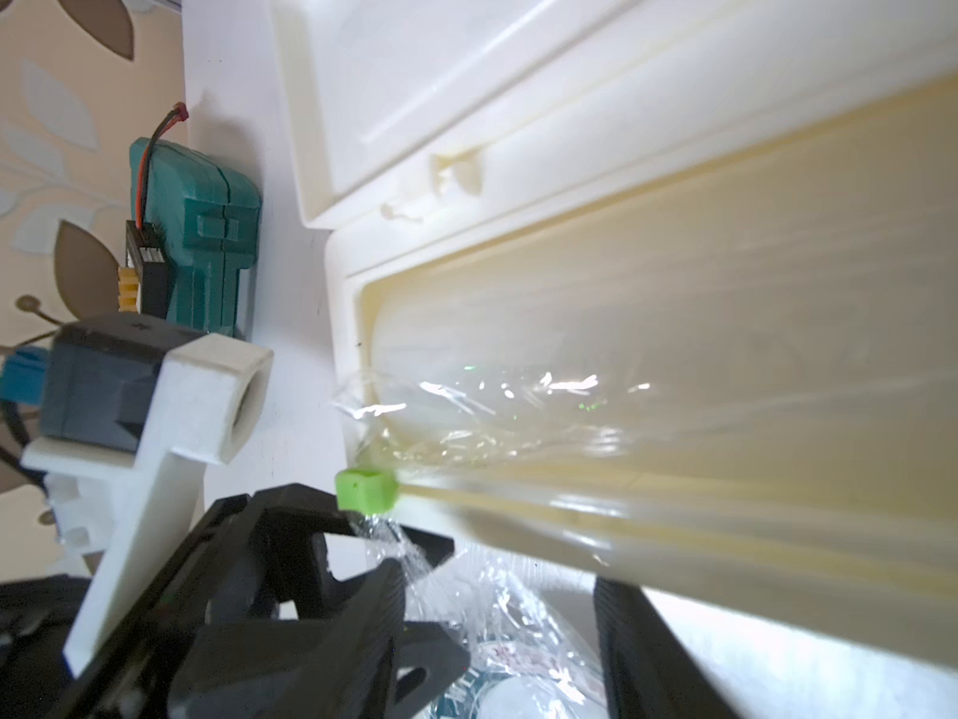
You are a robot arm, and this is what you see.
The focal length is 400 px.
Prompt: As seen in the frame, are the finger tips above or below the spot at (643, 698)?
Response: Above.

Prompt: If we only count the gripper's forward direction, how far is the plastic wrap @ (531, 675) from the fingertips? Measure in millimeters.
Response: 42 mm.

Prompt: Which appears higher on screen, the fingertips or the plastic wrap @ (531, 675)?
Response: The fingertips.

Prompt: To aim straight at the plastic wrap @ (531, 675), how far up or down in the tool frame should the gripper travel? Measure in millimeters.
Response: Down by 120 mm.

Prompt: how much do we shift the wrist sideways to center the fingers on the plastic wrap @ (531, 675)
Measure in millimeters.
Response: Right by 18 mm.

